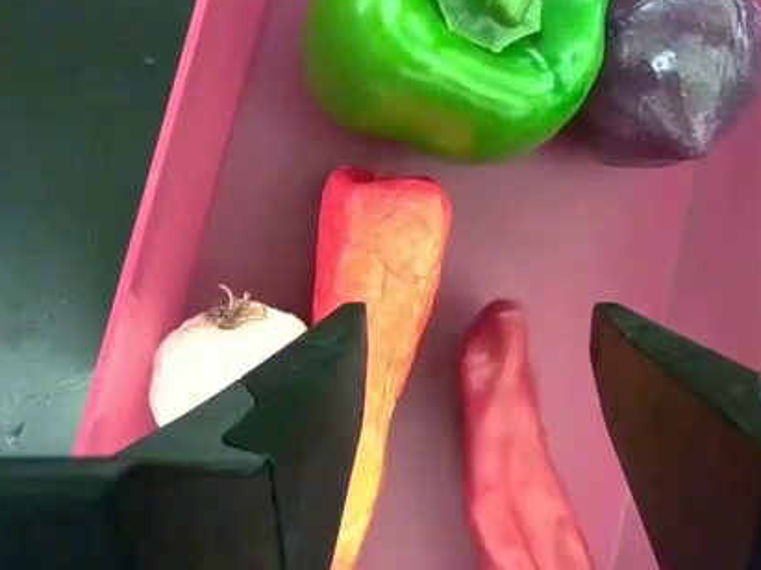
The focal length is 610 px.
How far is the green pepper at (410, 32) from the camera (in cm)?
14.6
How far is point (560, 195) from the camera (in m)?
0.217
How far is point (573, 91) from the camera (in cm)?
14.5
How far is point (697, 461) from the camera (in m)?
0.072
